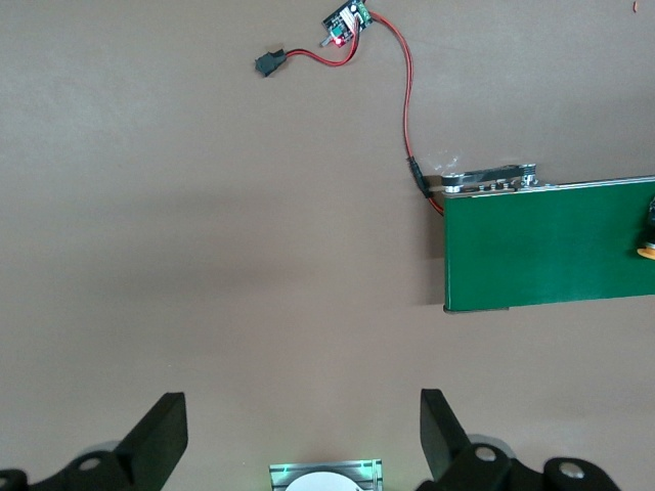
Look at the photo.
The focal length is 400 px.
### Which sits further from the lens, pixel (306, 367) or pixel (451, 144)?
pixel (306, 367)

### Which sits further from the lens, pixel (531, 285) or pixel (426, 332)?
pixel (426, 332)

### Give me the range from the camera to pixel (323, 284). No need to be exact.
580 mm

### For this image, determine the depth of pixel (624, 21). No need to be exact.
471 mm

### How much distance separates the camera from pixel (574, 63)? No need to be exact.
484 mm

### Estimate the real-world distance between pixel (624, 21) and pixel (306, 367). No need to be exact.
620 mm

